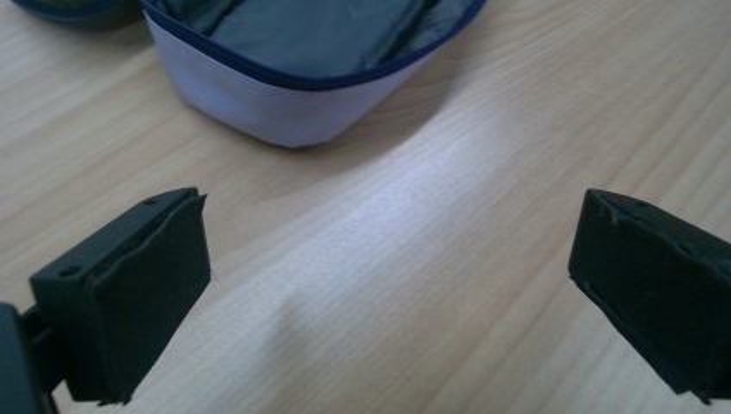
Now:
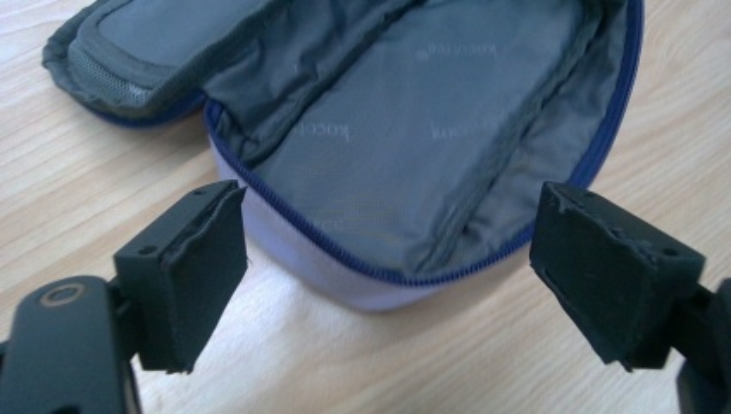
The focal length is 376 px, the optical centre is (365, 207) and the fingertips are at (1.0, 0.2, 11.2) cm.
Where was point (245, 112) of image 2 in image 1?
[180, 3]
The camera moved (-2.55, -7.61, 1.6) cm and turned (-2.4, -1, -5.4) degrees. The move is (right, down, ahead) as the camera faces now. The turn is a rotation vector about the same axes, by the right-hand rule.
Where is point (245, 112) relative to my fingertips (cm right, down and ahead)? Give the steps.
Same point in image 1: (180, 3)
Lens distortion: small
Corrected for the turn = (180, 3) rotated by (2.4, 1, 5.4) degrees = (205, -33)
Shift in y = -33 − 112 = -145 px
Pixels from centre = -33 − 207 = -240 px
Depth = (focal length × move down − pixels from centre × move ahead) ÷ shift = (376 × (-7.61) − (-240) × 1.6) ÷ (-145) = (-2861.36 − (-384)) ÷ (-145) = -2477.36 ÷ (-145) = 17.1 cm
Right of the camera = (x − centre x) × depth ÷ focal length = (245 − 365) × 17.1 ÷ 376 = -5.5 cm
Down from the camera = (y − centre y) × depth ÷ focal length = (112 − 207) × 17.1 ÷ 376 = -4.3 cm
Offset = (right, down, depth) − fingertips = (-5.5, -4.3, 17.1) − (1.0, 0.2, 11.2) = (-6.5, -4.5, 5.9) cm
Would the fingertips close on that exact spot? no
